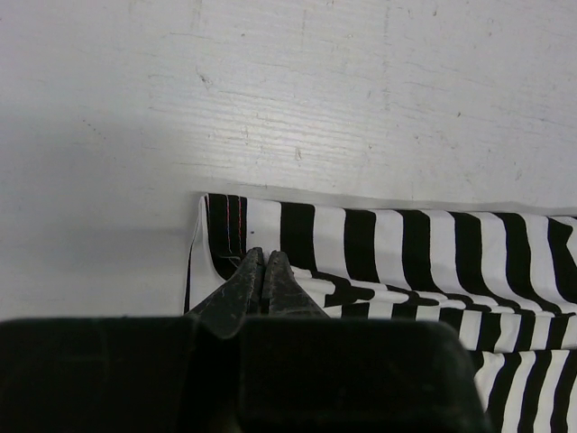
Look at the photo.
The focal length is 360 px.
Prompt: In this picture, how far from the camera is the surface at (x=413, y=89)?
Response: 8.5 in, roughly.

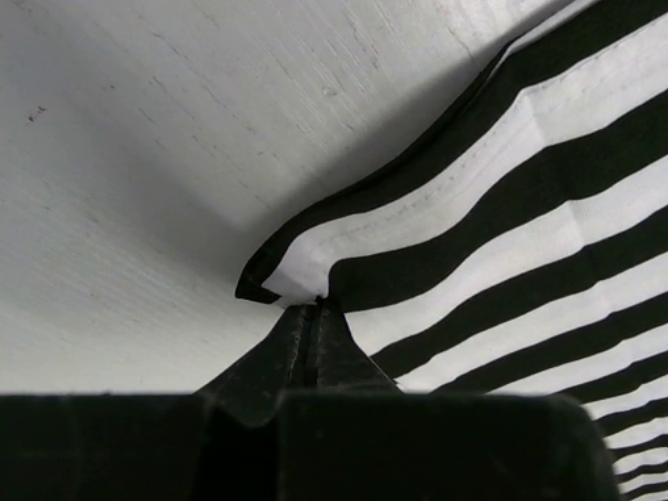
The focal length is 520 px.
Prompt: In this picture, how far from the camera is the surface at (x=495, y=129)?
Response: 4.3 in, roughly.

